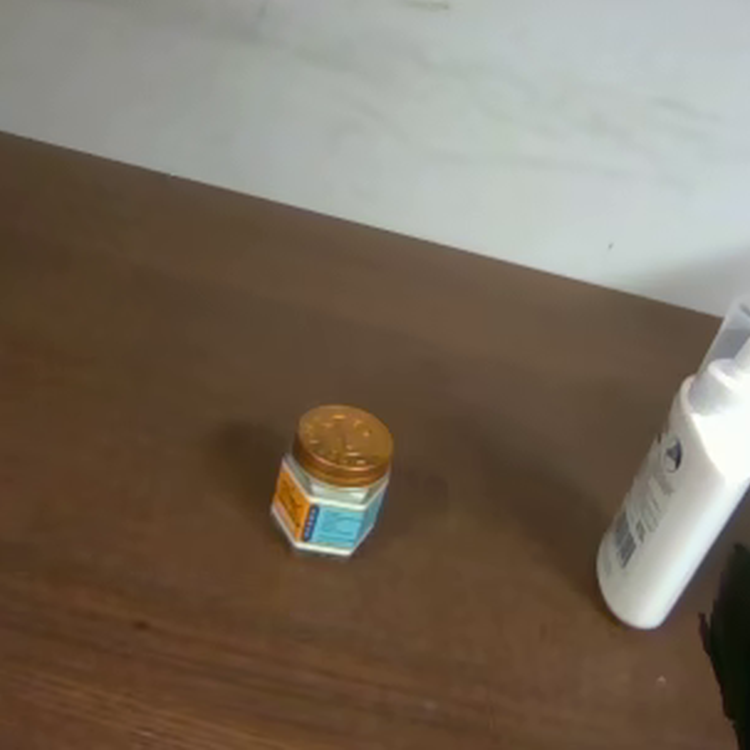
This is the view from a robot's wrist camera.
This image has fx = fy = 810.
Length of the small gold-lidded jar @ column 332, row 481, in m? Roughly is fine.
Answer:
0.06 m
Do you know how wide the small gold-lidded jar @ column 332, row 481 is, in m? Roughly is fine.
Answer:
0.04 m
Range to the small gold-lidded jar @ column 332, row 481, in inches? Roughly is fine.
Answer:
12 in
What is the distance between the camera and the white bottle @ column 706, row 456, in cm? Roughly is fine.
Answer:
28 cm
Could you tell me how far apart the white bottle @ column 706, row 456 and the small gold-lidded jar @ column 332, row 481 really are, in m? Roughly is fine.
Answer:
0.13 m
